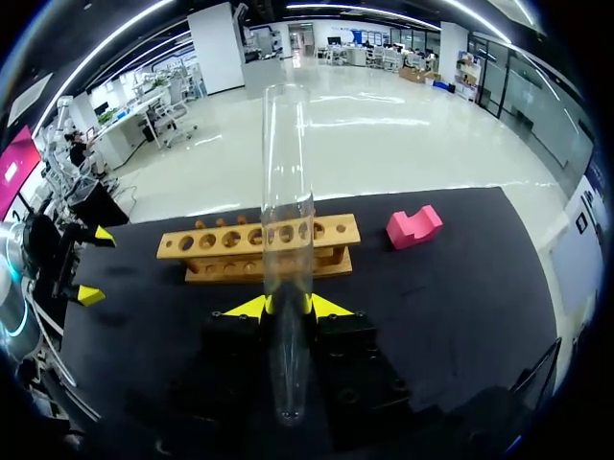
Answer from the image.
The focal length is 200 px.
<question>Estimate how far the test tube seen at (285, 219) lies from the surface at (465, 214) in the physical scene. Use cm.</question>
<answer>41 cm</answer>
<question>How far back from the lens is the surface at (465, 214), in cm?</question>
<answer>30 cm</answer>
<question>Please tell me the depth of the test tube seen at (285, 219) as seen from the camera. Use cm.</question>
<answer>9 cm</answer>
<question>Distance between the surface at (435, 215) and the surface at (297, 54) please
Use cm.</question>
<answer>666 cm</answer>
